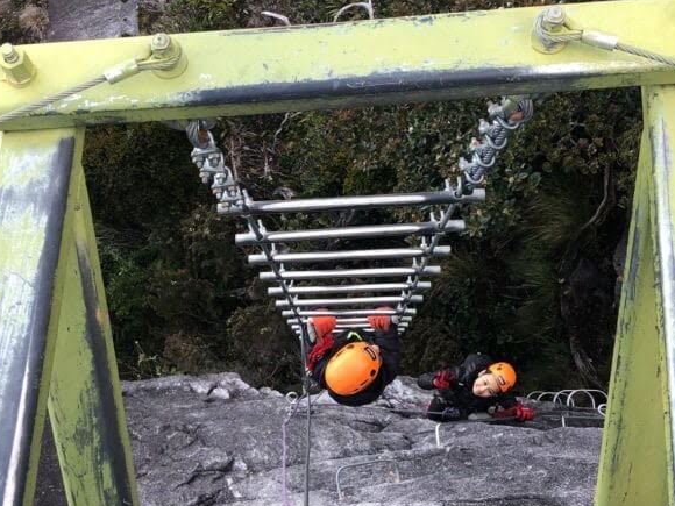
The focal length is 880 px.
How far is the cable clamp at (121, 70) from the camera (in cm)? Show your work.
Endpoints: (103, 77), (139, 61)
Real size ≈ 11.6 cm
Apparent size = √((139 − 103)² + (77 − 61)²) = 39 px
Depth = focal length × real size / apparent size = 880 × 11.6 / 39 = 261.7 cm
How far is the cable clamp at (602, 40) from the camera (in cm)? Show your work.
Endpoints: (580, 36), (618, 45)
Real size ≈ 11.2 cm
Apparent size = √((618 − 580)² + (45 − 36)²) = 39 px
Depth = focal length × real size / apparent size = 880 × 11.2 / 39 = 252.7 cm
